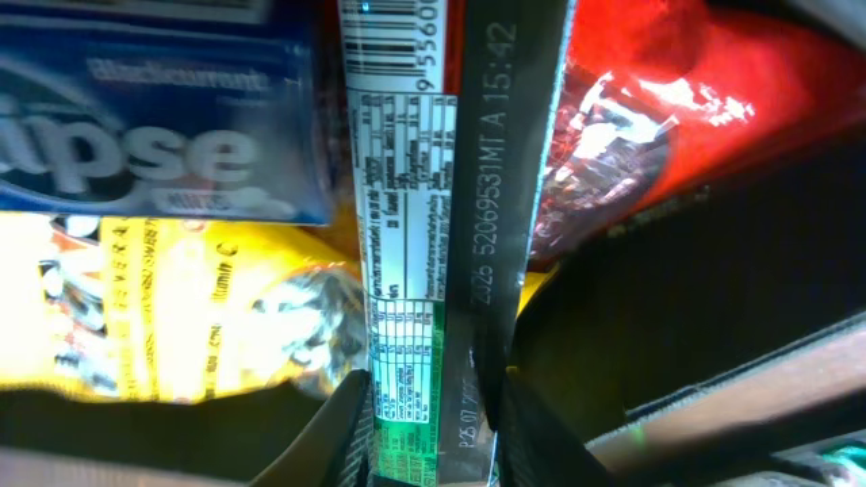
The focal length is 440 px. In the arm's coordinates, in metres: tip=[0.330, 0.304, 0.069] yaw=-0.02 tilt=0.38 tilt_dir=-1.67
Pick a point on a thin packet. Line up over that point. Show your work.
Thin packet: pixel (405, 271)
Going straight down, the gripper lands at: (428, 402)
Error right in the picture ≈ -0.005 m
Error up in the picture ≈ 0.033 m
Picture right, in the arm's axes = (cos(yaw), sin(yaw)) = (cos(-0.02), sin(-0.02)) = (1.000, -0.020)
Picture up, in the arm's axes = (-sin(yaw), cos(yaw)) = (0.020, 1.000)
Move = error right * picture right + error up * picture up = -0.005 * (1.000, -0.020) + 0.033 * (0.020, 1.000) = (-0.004, 0.033) m
Goal = tip + move = (0.330, 0.304) + (-0.004, 0.033) = (0.326, 0.337) m
Length of the move = sqrt((-0.004)^2 + 0.033^2) = 0.033 m
Lined up already (within 0.02 m)? 0.033 >= 0.02, so no
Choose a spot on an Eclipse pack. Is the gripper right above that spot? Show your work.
Eclipse pack: pixel (149, 135)
Going straight down, the gripper lands at: (428, 402)
Error right in the picture ≈ -0.039 m
Error up in the picture ≈ 0.059 m
Picture right, in the arm's axes = (cos(yaw), sin(yaw)) = (cos(-0.02), sin(-0.02)) = (1.000, -0.020)
Picture up, in the arm's axes = (-sin(yaw), cos(yaw)) = (0.020, 1.000)
Move = error right * picture right + error up * picture up = -0.039 * (1.000, -0.020) + 0.059 * (0.020, 1.000) = (-0.038, 0.060) m
Goal = tip + move = (0.330, 0.304) + (-0.038, 0.060) = (0.292, 0.364) m
Length of the move = sqrt((-0.038)^2 + 0.060^2) = 0.071 m
Lined up (within 0.02 m)? 0.071 >= 0.02, so no
